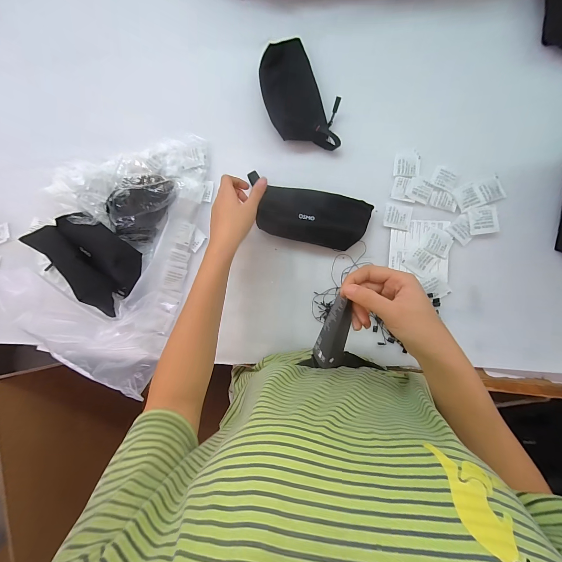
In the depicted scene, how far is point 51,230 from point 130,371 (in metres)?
0.280

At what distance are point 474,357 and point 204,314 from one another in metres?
0.416

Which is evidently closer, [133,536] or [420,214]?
[133,536]

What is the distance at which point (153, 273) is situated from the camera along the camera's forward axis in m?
0.442

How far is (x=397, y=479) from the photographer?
7.66 inches

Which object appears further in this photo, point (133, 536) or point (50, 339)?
point (50, 339)

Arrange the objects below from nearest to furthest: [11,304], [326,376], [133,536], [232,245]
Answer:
[133,536]
[326,376]
[232,245]
[11,304]

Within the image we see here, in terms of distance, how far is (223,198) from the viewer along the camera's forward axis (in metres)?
0.389

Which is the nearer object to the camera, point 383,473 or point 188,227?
point 383,473

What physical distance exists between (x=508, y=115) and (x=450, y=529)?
1.859ft

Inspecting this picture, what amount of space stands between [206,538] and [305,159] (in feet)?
1.656

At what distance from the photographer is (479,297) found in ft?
1.361

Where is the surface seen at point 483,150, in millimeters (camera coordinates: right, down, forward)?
(325, -209, 432)

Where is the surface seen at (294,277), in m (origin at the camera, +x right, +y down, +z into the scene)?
(0.024, -0.007, 0.468)

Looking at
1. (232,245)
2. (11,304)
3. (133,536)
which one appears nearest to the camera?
(133,536)

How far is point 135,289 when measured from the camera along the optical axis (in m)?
0.430

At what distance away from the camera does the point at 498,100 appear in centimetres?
43.9

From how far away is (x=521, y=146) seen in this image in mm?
427

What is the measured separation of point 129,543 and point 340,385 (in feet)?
0.730

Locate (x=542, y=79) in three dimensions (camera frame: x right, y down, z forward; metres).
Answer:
(0.416, -0.321, 0.427)

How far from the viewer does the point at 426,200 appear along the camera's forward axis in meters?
0.436

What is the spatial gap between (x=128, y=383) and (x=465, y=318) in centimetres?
56.7

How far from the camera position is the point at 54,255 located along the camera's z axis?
0.430 meters
